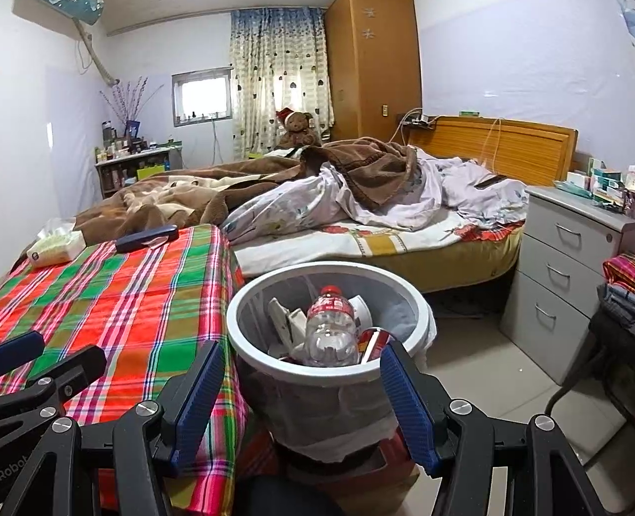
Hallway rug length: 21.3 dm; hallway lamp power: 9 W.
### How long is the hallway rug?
21.3 dm

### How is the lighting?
The room is evenly lit, but the small window is overexposed.

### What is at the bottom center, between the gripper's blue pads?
A lined trash bin

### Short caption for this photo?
Cluttered bedroom with an unmade bed

### The surface at (x=418, y=70) or the surface at (x=349, y=337): which one is farther away from the camera? Use a full sentence.
Ranking the surface at (x=418, y=70) and the surface at (x=349, y=337) by depth, the farther comes out as the surface at (x=418, y=70).

